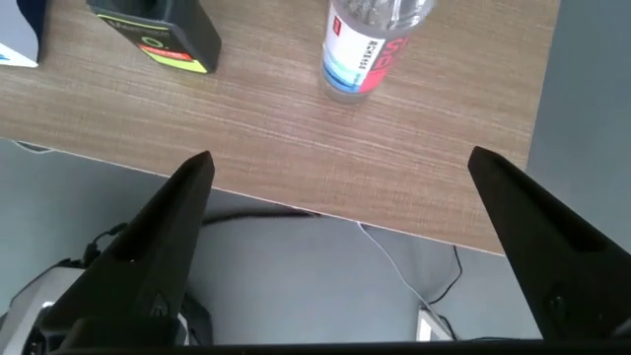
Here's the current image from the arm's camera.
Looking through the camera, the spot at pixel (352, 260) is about 1084 millimetres away.
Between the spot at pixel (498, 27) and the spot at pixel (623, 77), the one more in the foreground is the spot at pixel (498, 27).
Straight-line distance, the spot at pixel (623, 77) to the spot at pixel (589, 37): 178 millimetres.
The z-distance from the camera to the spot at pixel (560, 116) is 1086 millimetres.
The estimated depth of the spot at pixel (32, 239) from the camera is 1046 millimetres.
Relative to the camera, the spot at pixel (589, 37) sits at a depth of 1079 millimetres.
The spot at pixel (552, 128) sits 1087 millimetres from the camera.
